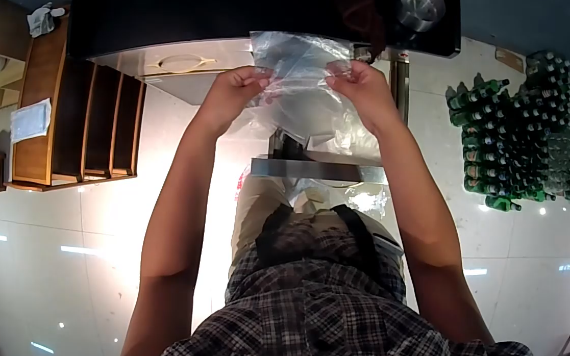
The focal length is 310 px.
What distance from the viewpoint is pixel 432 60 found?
1.396m

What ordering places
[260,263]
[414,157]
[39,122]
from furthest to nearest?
1. [39,122]
2. [260,263]
3. [414,157]

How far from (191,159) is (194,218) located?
3.00 inches

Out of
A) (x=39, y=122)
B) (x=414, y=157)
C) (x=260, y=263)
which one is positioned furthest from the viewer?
(x=39, y=122)

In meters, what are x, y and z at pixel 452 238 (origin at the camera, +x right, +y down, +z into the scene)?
(0.225, 0.077, 0.372)

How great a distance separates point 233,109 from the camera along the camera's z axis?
419 millimetres

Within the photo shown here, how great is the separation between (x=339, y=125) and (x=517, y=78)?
1.434 m

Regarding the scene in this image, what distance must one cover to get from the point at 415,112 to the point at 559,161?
936mm

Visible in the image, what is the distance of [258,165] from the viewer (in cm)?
68.7

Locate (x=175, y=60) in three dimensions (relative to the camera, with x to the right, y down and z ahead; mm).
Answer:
(-286, -317, 752)

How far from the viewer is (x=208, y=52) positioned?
73.6 centimetres

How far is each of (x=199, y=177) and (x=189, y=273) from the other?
0.126 metres

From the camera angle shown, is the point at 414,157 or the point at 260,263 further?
the point at 260,263

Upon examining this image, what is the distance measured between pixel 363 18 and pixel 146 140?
1263mm

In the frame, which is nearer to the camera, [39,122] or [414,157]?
[414,157]

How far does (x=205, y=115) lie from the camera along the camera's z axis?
1.328 feet

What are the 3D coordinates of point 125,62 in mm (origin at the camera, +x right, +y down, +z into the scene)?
(-755, -570, 1288)

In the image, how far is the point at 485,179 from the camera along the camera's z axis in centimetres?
124.3

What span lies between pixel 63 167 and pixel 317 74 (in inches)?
42.85

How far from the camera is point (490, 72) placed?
1.395 m

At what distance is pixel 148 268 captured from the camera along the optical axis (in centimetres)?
35.2

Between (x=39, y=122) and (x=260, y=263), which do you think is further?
(x=39, y=122)

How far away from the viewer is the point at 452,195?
1.376m
